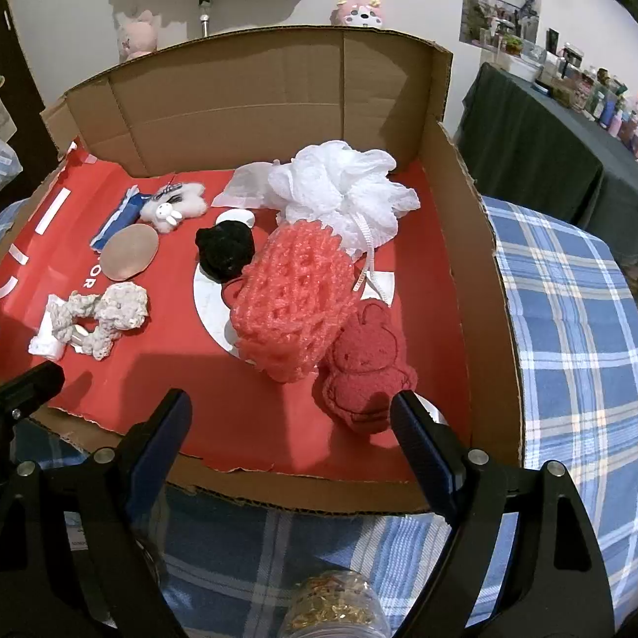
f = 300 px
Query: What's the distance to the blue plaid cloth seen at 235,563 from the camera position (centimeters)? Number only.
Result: 11.7
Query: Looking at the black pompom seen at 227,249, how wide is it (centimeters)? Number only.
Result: 3.7
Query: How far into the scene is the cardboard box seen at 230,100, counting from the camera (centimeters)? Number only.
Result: 21.2
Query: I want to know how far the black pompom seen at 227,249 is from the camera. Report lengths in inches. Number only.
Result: 7.2
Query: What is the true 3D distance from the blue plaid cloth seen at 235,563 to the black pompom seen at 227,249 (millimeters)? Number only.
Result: 184
